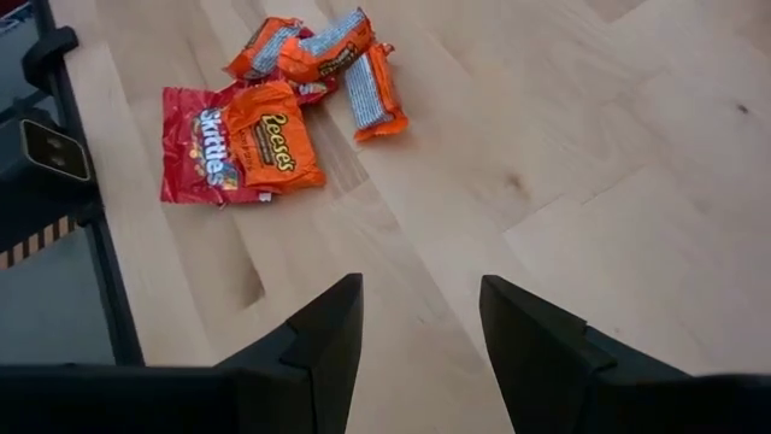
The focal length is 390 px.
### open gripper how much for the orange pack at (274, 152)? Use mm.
49 mm.

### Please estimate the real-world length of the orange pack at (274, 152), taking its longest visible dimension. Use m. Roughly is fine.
0.07 m.

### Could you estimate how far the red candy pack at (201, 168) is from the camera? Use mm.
255 mm.

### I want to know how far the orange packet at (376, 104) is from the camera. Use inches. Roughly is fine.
10 in.

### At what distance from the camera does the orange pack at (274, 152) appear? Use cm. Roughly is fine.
25 cm.

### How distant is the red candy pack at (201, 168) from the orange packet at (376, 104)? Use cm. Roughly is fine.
12 cm.

